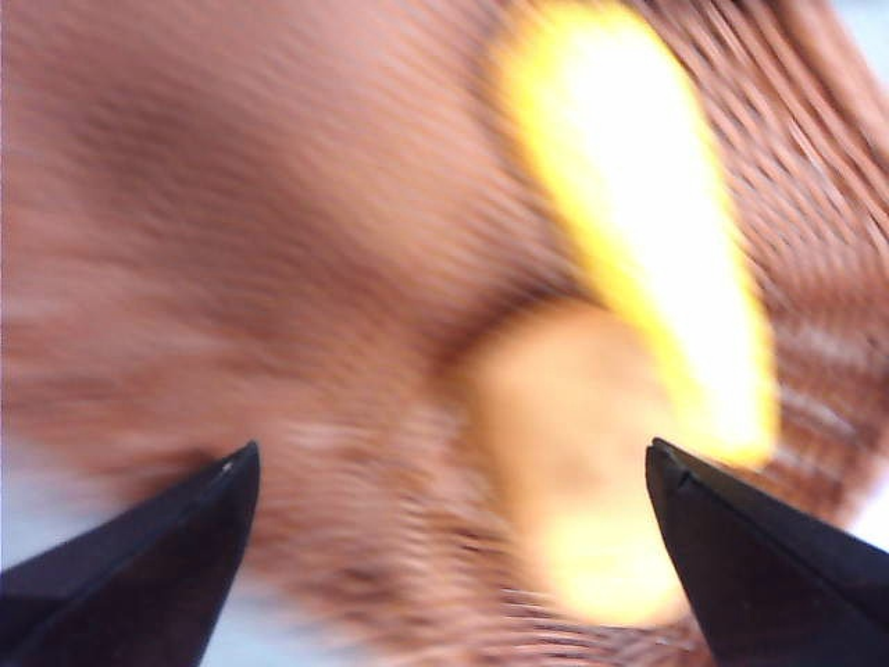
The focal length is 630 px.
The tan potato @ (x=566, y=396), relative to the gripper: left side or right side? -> right
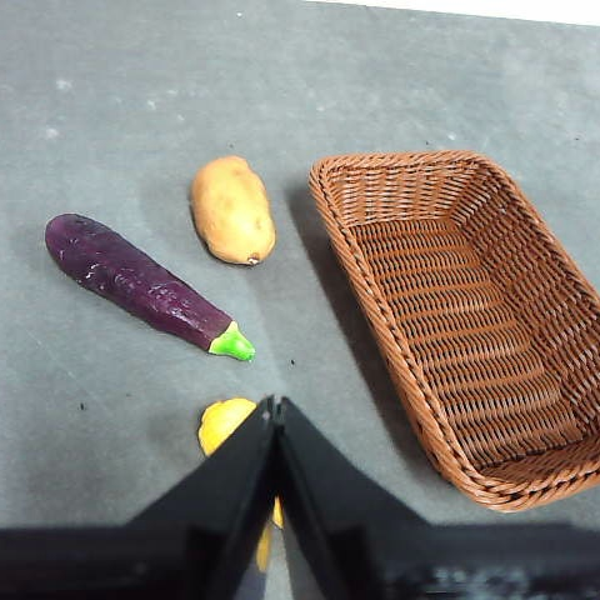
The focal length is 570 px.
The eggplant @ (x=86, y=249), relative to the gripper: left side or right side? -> left
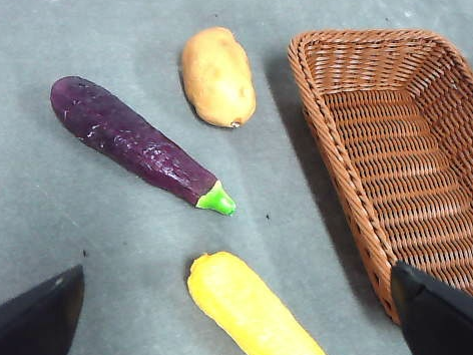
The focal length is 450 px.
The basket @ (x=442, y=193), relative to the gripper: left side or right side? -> right
